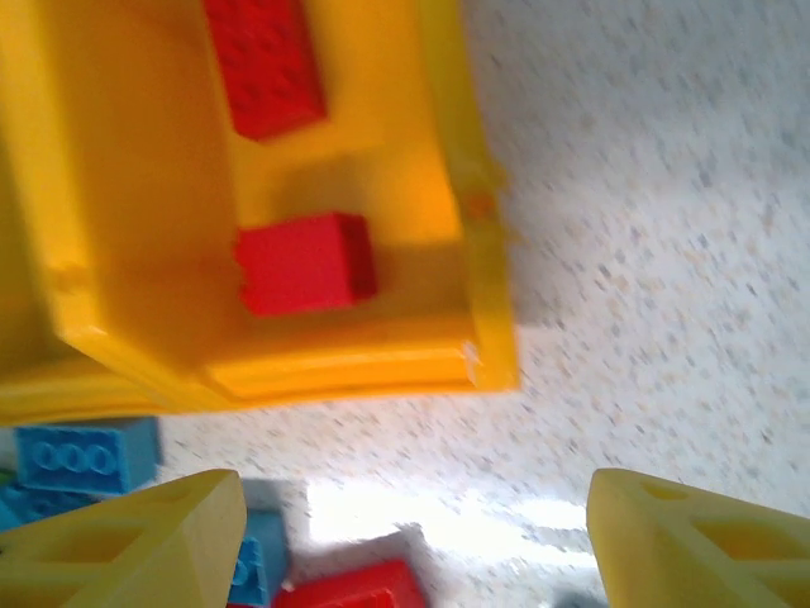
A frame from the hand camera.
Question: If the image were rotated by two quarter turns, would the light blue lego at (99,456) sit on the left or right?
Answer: Right.

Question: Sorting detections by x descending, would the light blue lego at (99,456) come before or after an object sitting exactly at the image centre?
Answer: After.

